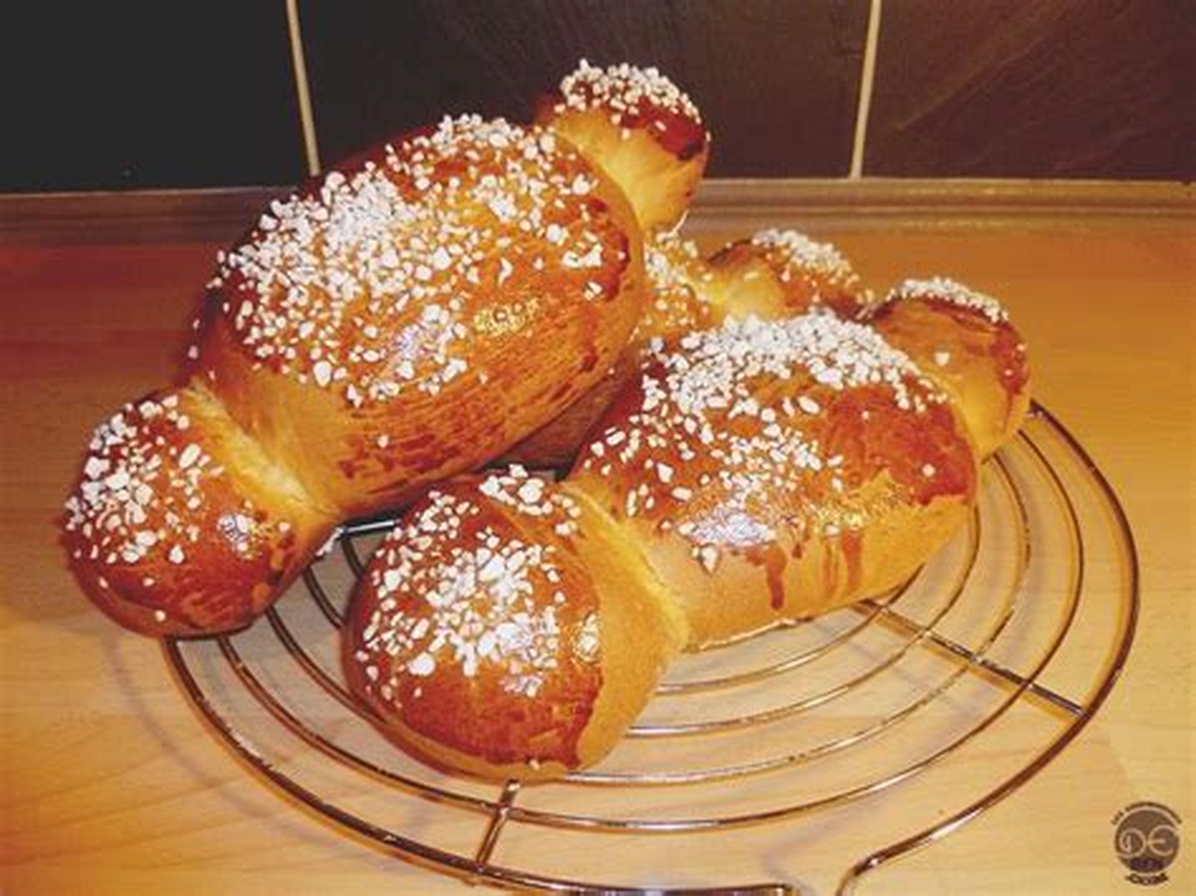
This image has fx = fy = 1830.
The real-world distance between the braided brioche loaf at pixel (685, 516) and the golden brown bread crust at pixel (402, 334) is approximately 0.108 m.
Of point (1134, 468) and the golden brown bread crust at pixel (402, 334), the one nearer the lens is the golden brown bread crust at pixel (402, 334).
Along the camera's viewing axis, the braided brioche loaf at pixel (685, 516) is 0.585 m out.
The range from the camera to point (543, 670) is 0.544 m.
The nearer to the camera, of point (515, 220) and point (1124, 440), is point (515, 220).
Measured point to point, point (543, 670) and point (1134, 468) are 0.291 m apart.
